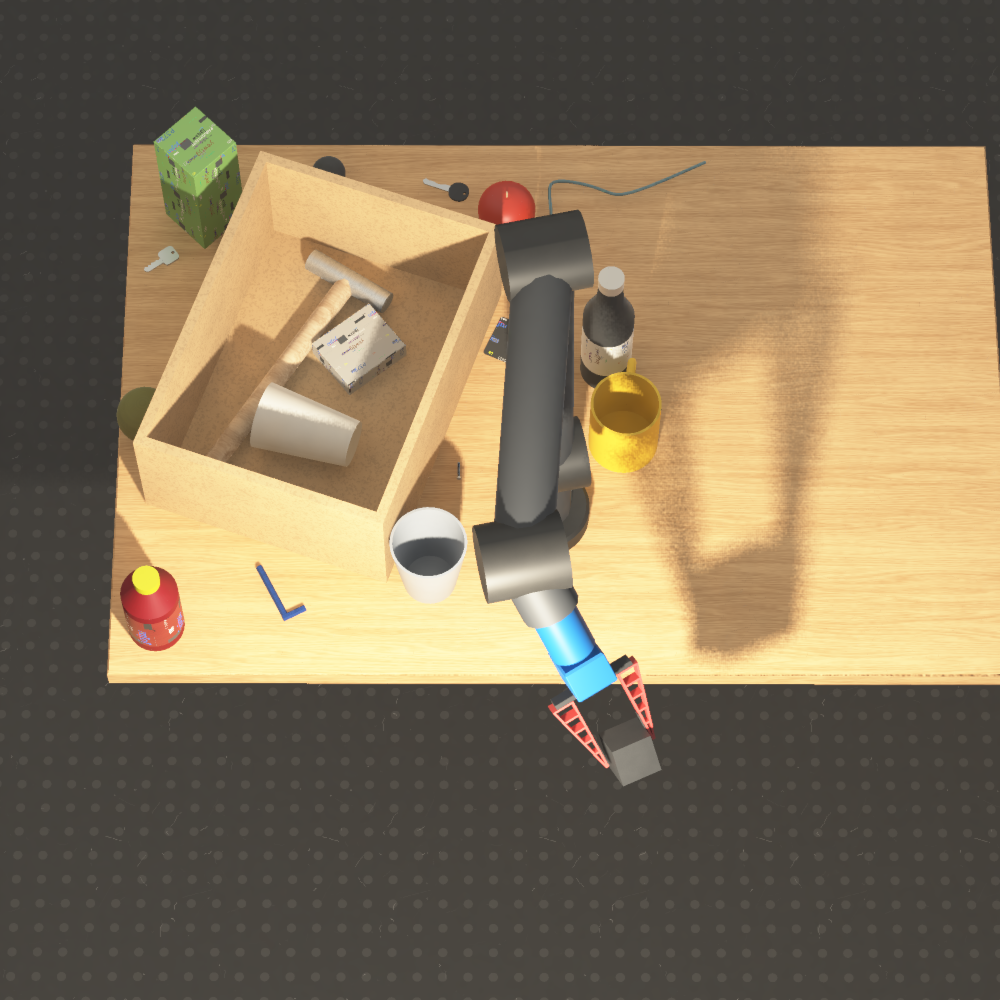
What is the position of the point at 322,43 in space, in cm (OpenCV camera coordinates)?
(-26.4, -67.9, 523.2)

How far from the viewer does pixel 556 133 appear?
5.171 metres

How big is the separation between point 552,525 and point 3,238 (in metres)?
1.788

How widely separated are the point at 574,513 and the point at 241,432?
0.404 metres

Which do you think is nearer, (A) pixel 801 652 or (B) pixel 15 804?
(A) pixel 801 652

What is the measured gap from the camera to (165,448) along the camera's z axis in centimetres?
396.2

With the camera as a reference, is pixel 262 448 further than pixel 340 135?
No

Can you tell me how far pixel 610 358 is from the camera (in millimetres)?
4104

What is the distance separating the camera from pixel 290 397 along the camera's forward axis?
4.095m

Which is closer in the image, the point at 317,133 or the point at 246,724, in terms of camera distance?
the point at 246,724

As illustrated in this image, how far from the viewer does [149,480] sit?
4.051 meters

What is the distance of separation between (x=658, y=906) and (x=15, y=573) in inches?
39.58

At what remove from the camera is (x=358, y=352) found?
4.168 meters

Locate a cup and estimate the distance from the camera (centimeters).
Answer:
[303, 428], 408.0 centimeters

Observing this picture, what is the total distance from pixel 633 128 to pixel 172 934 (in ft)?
4.537

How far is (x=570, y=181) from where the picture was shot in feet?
14.087

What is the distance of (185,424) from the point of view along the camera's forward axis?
413.5cm

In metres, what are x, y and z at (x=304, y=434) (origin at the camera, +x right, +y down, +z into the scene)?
(-0.227, -0.076, 4.081)
